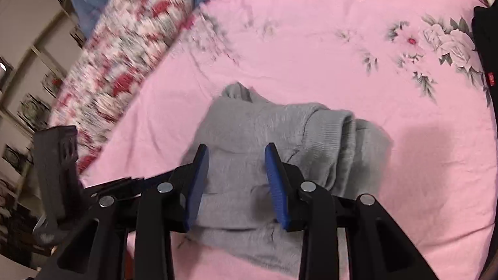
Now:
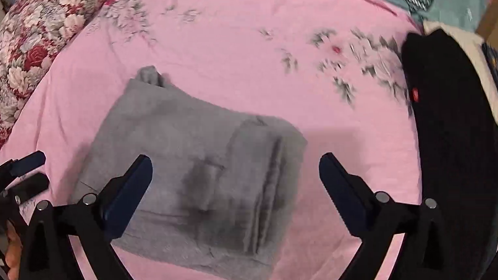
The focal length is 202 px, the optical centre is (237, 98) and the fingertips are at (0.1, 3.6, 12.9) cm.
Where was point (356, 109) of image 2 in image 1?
[437, 103]
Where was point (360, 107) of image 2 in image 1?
[441, 99]
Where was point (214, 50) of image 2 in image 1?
[297, 60]
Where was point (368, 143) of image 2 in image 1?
[451, 137]
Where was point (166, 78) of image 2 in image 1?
[253, 92]
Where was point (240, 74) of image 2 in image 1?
[324, 81]
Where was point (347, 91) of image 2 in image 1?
[427, 84]
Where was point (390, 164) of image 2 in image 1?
[471, 160]
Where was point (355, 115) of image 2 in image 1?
[437, 109]
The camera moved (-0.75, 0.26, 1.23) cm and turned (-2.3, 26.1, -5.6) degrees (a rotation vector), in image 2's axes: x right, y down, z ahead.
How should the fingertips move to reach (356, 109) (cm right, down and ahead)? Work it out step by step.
In image 1: (437, 103)
Lens distortion: too large to triangulate
Depth ≈ 28.0 cm
Right of the camera ≈ 18.8 cm
Down from the camera ≈ 1.8 cm
From the fingertips = (right, down, depth) − fingertips = (18.8, 1.8, 28.0) − (0.1, 3.6, 12.9) = (18.7, -1.8, 15.1) cm
Between the fingers? no
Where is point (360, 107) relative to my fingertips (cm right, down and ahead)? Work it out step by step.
In image 1: (441, 99)
Lens distortion: too large to triangulate
Depth ≈ 28.1 cm
Right of the camera ≈ 19.7 cm
Down from the camera ≈ 1.4 cm
From the fingertips = (right, down, depth) − fingertips = (19.7, 1.4, 28.1) − (0.1, 3.6, 12.9) = (19.6, -2.2, 15.2) cm
Between the fingers? no
